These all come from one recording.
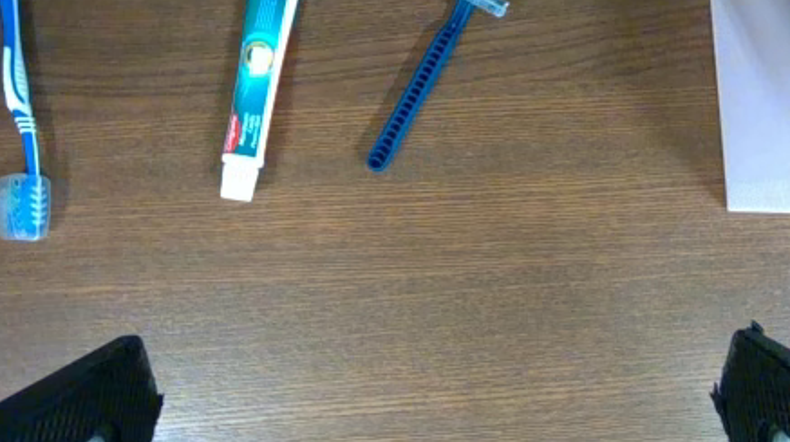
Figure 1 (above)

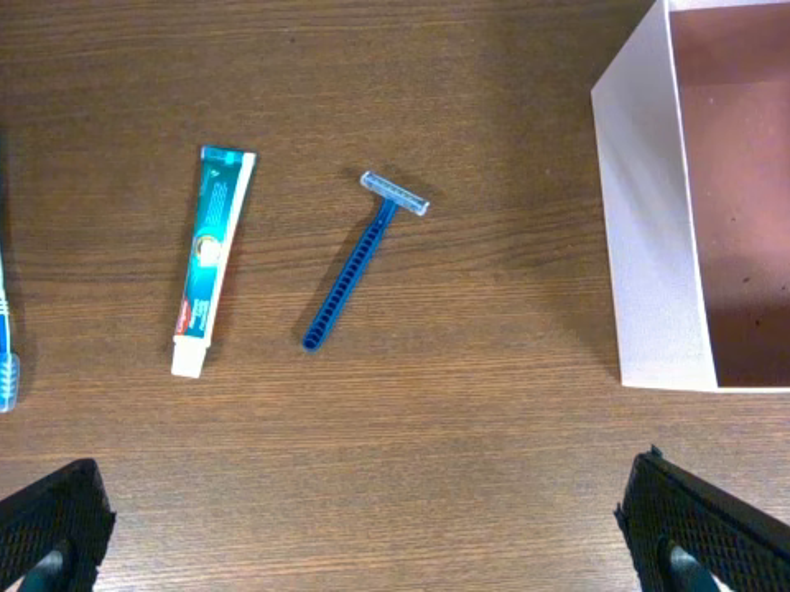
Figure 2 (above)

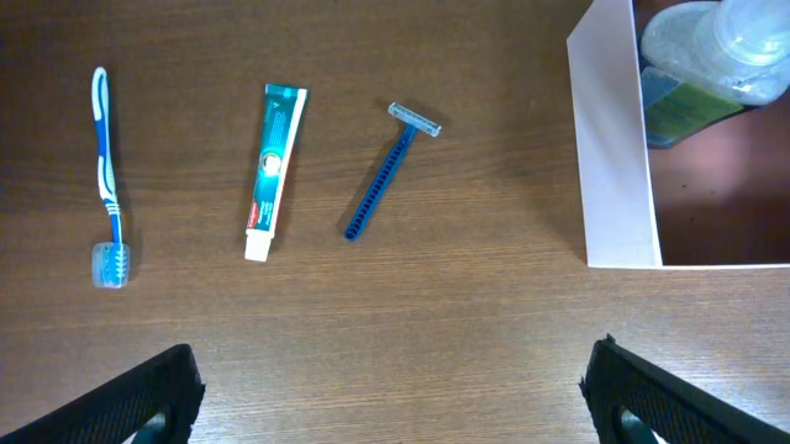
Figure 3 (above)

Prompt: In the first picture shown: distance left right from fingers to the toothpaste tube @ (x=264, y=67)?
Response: 3.7 inches to the left, more or less.

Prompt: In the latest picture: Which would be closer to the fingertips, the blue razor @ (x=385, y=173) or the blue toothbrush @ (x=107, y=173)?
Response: It would be the blue razor.

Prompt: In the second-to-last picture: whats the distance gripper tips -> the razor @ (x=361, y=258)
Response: Close to 9.4 inches.

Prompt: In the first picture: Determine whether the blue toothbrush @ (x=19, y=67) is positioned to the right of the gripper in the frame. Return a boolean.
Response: False

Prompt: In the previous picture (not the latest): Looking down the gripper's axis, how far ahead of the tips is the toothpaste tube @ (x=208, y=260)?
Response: Something like 8.9 inches.

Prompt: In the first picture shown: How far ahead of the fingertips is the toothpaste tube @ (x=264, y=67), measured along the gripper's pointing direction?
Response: That'd be 9.0 inches.

